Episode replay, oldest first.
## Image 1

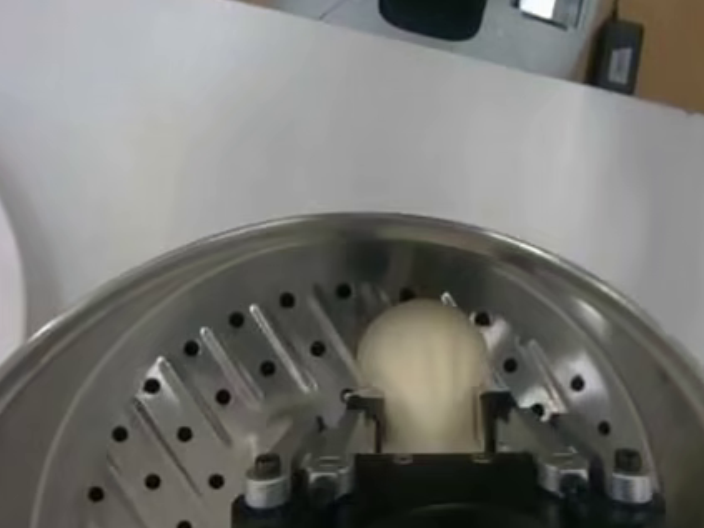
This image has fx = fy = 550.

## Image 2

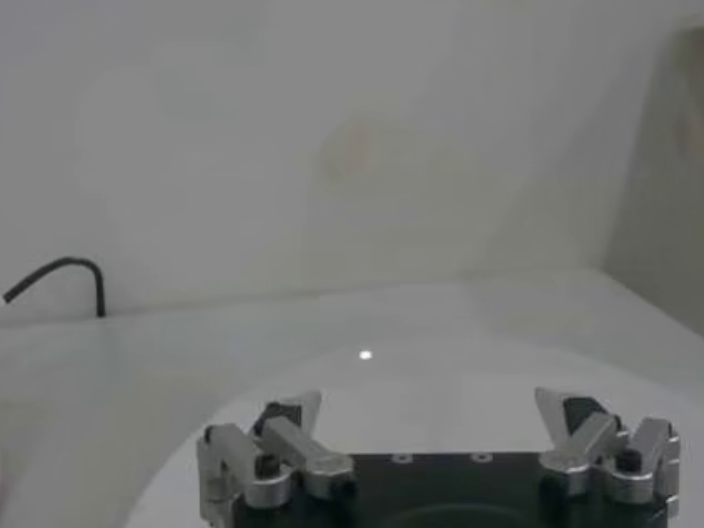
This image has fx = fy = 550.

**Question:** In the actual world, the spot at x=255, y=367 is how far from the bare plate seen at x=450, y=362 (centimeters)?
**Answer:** I'd say 16cm.

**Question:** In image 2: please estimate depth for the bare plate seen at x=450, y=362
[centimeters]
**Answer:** I'd say 40cm.

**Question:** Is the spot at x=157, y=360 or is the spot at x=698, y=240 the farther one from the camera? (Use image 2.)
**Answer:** The spot at x=698, y=240 is farther.

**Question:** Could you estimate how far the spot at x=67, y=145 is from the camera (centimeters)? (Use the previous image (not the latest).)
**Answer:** Around 39cm.

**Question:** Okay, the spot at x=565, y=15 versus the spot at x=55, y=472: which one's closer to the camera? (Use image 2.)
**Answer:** That's the spot at x=55, y=472.

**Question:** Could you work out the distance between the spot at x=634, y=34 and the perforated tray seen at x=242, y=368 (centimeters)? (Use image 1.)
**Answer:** That's roughly 119cm.

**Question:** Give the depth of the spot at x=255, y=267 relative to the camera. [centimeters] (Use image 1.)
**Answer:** 24cm from the camera.

